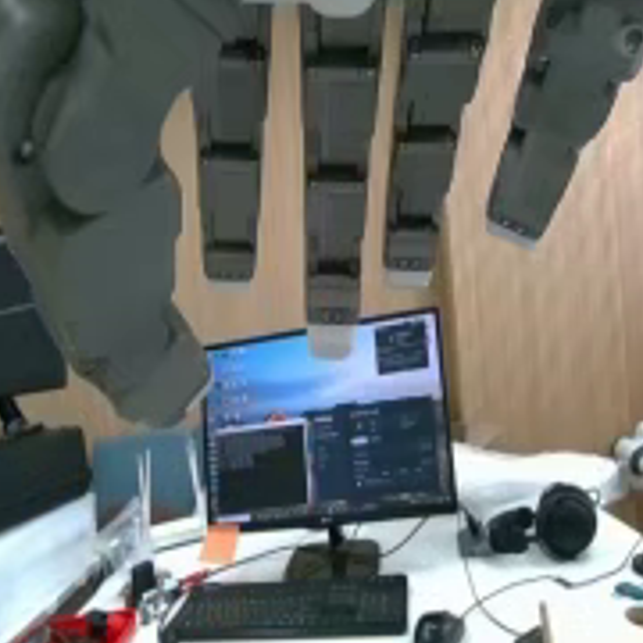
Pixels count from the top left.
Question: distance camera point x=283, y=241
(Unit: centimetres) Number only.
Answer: 278.7

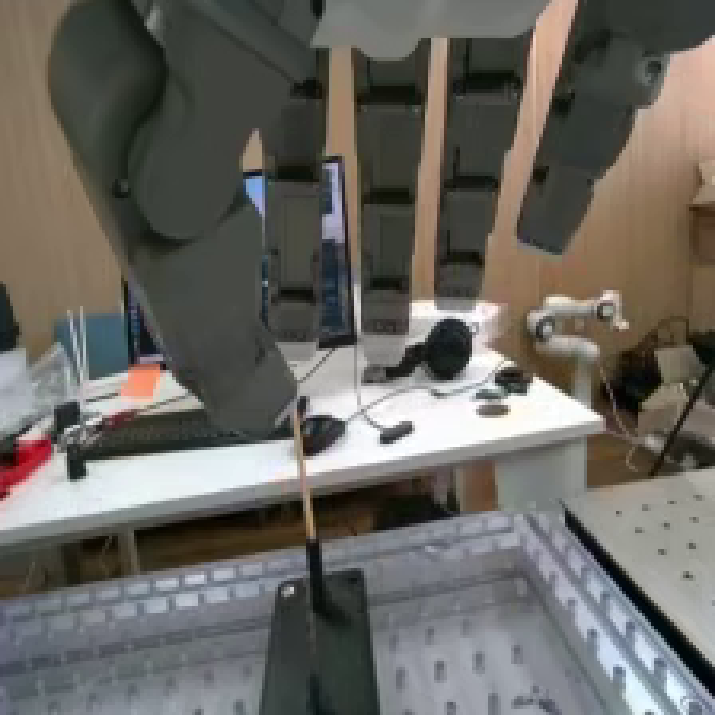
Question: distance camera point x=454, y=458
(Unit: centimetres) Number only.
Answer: 69.6

